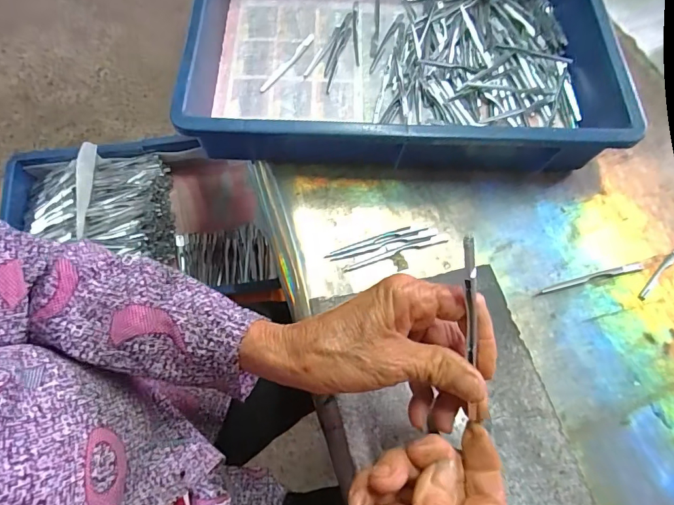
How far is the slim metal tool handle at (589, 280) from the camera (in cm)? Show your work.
Edge pixels: (538, 291), (644, 265)
True span ≈ 10.3 cm
Span in pixels = √((644 - 538)² + (291 - 265)²) = 109 px
Focal length ≈ 440 px
Distance = focal length · true span / span in pixels = 440 · 10.3 / 109 = 41.6 cm
